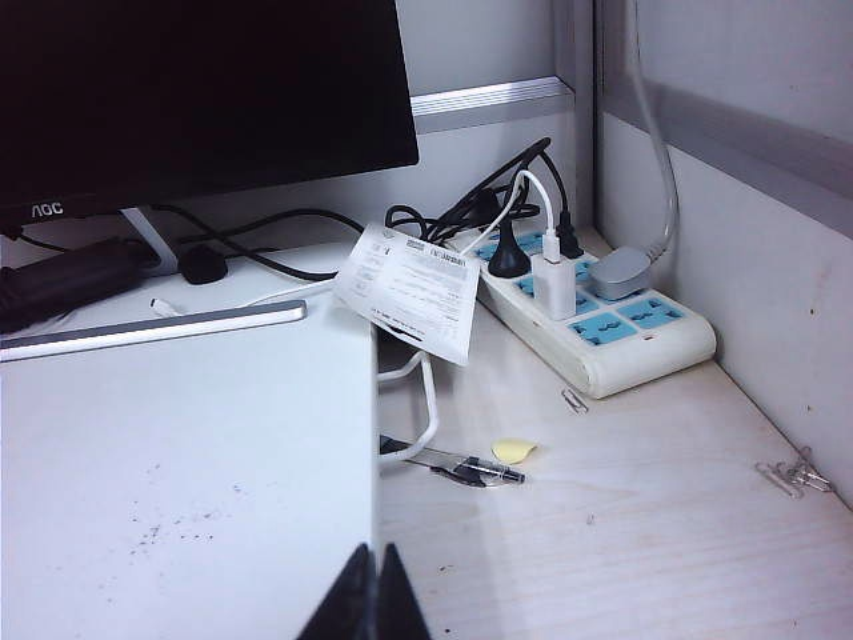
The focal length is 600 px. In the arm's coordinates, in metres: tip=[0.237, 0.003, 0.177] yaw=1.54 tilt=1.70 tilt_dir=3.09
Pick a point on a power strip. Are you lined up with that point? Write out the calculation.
Power strip: pixel (587, 314)
Going straight down, the gripper lands: below the image
Offset right in the image ≈ 0.096 m
Offset up in the image ≈ 0.327 m
Image right, in the arm's axes = (cos(yaw), sin(yaw)) = (cos(1.54), sin(1.54)) = (0.031, 1.000)
Image up, in the arm's axes = (-sin(yaw), cos(yaw)) = (-1.000, 0.031)
Move = offset right · image right + offset up · image up = 0.096 · (0.031, 1.000) + 0.327 · (-1.000, 0.031) = (-0.324, 0.106) m
Target = tip + move = (0.237, 0.003) + (-0.324, 0.106) = (-0.087, 0.109) m
Distance to move = √((-0.324)² + 0.106²) = 0.341 m
Lined up (within 0.02 m)? 0.341 ≥ 0.02, so no
